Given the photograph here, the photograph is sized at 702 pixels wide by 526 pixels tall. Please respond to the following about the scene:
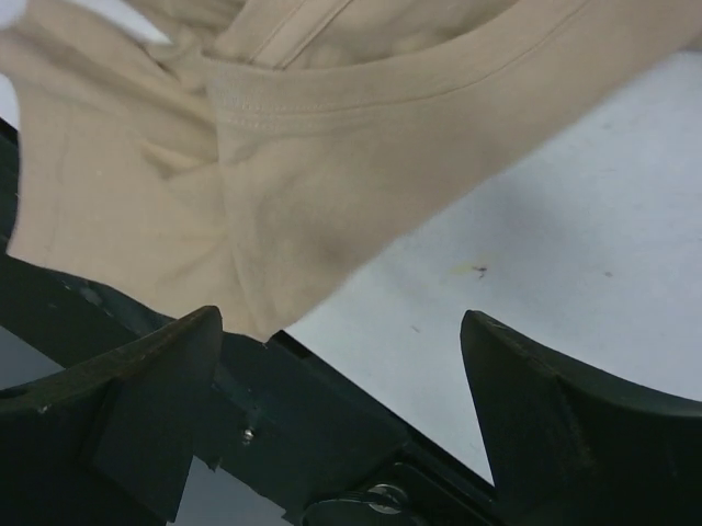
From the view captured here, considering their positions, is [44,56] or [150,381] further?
[44,56]

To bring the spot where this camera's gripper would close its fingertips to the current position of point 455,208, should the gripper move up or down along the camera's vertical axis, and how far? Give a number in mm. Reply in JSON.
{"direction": "up", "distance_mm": 44}

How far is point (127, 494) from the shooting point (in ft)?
0.28

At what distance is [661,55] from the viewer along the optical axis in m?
0.17

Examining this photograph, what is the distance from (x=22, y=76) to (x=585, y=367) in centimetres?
27.6

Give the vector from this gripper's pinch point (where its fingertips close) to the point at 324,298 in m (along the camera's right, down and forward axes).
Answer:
(-0.011, 0.002, 0.094)

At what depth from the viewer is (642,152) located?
0.18m

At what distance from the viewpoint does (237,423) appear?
300 mm

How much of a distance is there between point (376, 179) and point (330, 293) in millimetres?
70

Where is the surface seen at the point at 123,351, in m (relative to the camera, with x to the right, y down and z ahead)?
(-0.052, 0.021, 0.099)

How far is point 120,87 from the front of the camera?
210 mm

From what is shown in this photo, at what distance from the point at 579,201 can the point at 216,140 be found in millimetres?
176

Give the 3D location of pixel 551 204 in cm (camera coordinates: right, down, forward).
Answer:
(9.4, -2.7, 20.0)

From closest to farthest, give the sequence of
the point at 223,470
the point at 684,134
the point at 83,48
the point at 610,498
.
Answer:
the point at 610,498, the point at 684,134, the point at 83,48, the point at 223,470

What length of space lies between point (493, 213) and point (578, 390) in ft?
0.46

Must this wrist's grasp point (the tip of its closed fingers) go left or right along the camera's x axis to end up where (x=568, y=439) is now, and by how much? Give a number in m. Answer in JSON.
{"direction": "right", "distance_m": 0.042}

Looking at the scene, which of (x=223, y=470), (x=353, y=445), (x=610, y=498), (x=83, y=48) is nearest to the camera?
(x=610, y=498)

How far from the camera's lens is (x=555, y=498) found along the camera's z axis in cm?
8.1

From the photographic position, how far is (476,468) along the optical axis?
283 millimetres

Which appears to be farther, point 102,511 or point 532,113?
point 532,113

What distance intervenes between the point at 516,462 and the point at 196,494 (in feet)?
1.04

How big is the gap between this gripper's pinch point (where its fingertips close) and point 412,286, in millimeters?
90

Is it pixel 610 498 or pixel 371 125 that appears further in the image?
pixel 371 125

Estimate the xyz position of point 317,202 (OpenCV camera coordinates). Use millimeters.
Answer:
(-16, -30, 220)

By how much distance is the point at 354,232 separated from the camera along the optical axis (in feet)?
0.73

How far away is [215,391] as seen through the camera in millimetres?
290

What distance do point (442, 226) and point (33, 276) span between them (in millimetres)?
257
